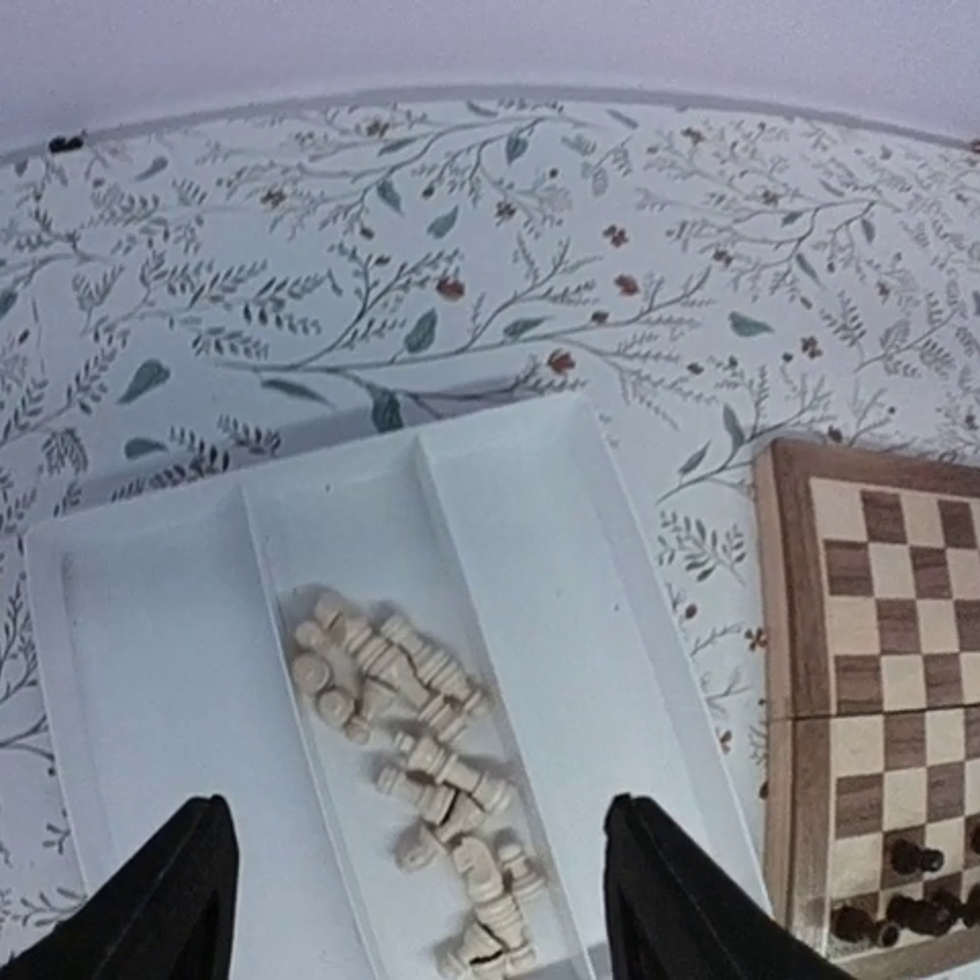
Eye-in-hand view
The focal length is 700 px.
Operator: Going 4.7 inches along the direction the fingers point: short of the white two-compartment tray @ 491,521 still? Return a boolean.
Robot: True
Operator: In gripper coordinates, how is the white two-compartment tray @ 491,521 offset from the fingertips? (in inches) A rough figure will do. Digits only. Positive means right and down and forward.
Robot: 1, 3, 9
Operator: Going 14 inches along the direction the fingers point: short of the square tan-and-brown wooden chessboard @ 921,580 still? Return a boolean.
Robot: False
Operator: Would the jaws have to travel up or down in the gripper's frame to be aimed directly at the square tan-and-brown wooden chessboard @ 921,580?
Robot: down
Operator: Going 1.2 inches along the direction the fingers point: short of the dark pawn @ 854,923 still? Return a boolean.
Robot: True
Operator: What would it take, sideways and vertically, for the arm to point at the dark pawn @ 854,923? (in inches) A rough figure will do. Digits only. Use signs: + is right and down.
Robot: 8, 7
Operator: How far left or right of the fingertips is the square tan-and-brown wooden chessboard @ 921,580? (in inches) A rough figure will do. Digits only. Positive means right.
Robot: 10
